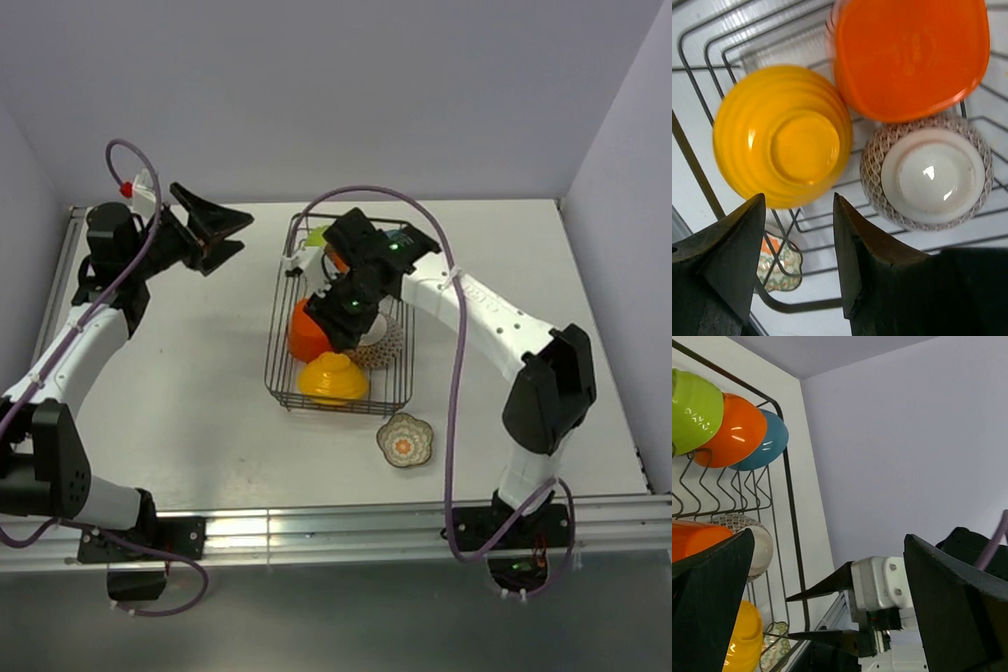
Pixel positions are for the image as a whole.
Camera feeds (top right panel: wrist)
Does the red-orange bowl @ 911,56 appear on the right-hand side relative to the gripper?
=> yep
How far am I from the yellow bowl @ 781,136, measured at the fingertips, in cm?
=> 6.3 cm
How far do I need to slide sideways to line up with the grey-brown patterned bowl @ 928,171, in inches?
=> right 3.7 in
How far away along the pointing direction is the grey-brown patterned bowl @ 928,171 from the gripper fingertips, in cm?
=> 4.5 cm
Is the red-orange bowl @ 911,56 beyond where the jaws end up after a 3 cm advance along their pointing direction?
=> yep
